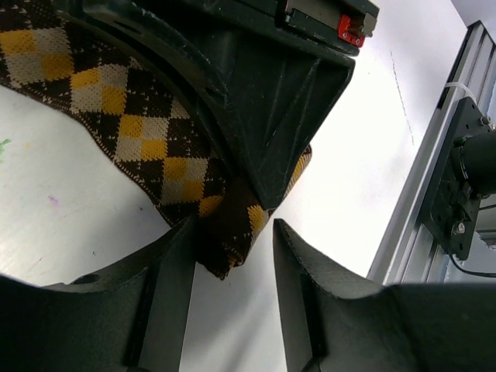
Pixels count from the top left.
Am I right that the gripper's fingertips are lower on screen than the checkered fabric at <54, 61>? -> yes
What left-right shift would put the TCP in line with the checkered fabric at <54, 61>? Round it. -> 8 cm left
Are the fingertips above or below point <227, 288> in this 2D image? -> above
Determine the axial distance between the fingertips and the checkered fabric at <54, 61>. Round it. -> 5 cm
